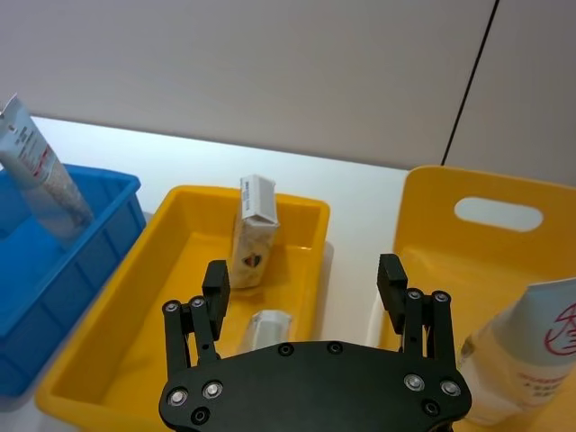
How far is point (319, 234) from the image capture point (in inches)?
13.84

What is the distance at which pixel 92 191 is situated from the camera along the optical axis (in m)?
0.430

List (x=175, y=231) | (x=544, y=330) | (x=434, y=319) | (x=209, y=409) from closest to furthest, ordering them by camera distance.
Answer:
(x=209, y=409), (x=434, y=319), (x=544, y=330), (x=175, y=231)

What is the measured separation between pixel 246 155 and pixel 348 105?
17.9 centimetres

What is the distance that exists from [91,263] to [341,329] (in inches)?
10.47

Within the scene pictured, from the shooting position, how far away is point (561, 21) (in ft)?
1.240

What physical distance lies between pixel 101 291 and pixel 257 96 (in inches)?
13.35

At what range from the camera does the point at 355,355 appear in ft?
0.381

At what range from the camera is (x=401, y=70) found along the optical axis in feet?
1.461

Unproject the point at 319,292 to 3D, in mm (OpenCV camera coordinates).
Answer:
(33, 85, 389)

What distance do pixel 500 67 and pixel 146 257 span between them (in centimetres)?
45.8

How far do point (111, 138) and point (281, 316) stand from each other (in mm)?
511

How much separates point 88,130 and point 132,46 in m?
0.189

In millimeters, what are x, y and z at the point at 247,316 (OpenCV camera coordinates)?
(-43, 103, 362)

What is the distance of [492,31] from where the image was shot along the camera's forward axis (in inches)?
15.73

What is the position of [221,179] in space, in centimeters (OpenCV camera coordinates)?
(-10.1, -5.4, 52.8)

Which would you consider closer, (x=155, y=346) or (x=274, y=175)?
(x=155, y=346)

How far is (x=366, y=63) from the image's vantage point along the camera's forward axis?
1.486 feet

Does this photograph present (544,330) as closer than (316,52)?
Yes

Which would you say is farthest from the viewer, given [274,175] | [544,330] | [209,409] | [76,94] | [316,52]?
[76,94]

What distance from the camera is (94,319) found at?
280mm

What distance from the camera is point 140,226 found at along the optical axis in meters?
0.438

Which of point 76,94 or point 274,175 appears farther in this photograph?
point 76,94
